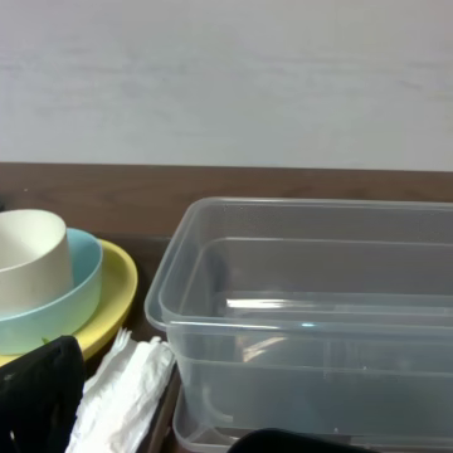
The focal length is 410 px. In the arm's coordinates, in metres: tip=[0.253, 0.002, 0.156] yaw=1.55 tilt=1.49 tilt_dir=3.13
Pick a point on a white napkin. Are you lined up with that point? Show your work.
White napkin: pixel (122, 394)
Going straight down, the gripper lands: below the picture
Error right in the picture ≈ -0.101 m
Error up in the picture ≈ 0.100 m
Picture right, in the arm's axes = (cos(yaw), sin(yaw)) = (cos(1.55), sin(1.55)) = (0.021, 1.000)
Picture up, in the arm's axes = (-sin(yaw), cos(yaw)) = (-1.000, 0.021)
Move = error right · picture right + error up · picture up = -0.101 · (0.021, 1.000) + 0.100 · (-1.000, 0.021) = (-0.102, -0.099) m
Goal = tip + move = (0.253, 0.002) + (-0.102, -0.099) = (0.151, -0.097) m
Length of the move = √((-0.102)² + (-0.099)²) = 0.142 m
Lined up (within 0.02 m)? 0.142 ≥ 0.02, so no
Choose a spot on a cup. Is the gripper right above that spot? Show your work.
Cup: pixel (4, 256)
Going straight down, the gripper lands: below the picture
Error right in the picture ≈ -0.223 m
Error up in the picture ≈ 0.199 m
Picture right, in the arm's axes = (cos(yaw), sin(yaw)) = (cos(1.55), sin(1.55)) = (0.021, 1.000)
Picture up, in the arm's axes = (-sin(yaw), cos(yaw)) = (-1.000, 0.021)
Move = error right · picture right + error up · picture up = -0.223 · (0.021, 1.000) + 0.199 · (-1.000, 0.021) = (-0.204, -0.219) m
Goal = tip + move = (0.253, 0.002) + (-0.204, -0.219) = (0.049, -0.217) m
Length of the move = √((-0.204)² + (-0.219)²) = 0.299 m
Lined up (within 0.02 m)? 0.299 ≥ 0.02, so no
